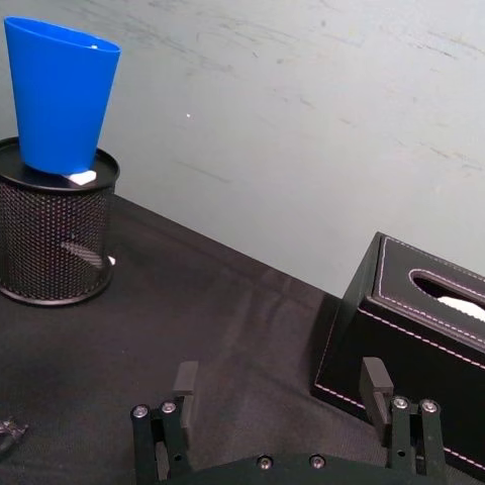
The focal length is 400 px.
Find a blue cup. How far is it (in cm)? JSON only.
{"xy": [64, 68], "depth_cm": 21.7}
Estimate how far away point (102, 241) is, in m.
0.295
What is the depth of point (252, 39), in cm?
63.6
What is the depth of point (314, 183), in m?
0.695
